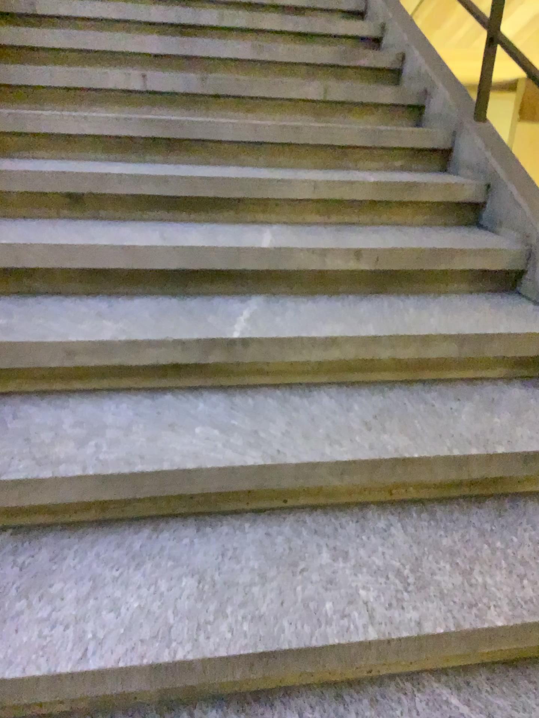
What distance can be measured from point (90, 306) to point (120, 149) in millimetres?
927

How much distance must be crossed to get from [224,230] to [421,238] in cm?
65

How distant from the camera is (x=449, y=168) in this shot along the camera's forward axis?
235 cm

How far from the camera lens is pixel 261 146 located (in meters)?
2.38

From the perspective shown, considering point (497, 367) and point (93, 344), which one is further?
point (497, 367)

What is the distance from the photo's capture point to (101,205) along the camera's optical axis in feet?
6.57

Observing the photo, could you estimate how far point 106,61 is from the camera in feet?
8.34

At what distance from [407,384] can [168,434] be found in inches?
26.2

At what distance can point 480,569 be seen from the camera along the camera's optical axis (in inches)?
46.6

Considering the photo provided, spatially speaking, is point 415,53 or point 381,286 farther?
point 415,53

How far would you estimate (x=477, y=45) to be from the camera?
379 centimetres

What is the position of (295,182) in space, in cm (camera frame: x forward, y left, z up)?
(200, -9, 56)

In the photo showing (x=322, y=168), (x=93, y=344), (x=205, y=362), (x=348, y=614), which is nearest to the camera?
(x=348, y=614)

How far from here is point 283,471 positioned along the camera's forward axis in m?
1.26

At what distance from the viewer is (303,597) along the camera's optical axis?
1.10m

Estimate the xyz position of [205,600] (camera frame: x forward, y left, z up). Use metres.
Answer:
(1.08, 0.11, -0.45)

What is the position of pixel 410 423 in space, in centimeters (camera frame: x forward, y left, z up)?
(141, -33, -17)

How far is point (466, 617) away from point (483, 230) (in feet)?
4.59

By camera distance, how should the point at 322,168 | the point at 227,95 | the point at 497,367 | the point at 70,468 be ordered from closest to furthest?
1. the point at 70,468
2. the point at 497,367
3. the point at 322,168
4. the point at 227,95

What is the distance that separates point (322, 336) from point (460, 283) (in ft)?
2.08

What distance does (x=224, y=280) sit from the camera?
1.80 metres

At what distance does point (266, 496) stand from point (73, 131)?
1532mm

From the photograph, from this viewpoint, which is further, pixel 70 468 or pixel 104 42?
pixel 104 42
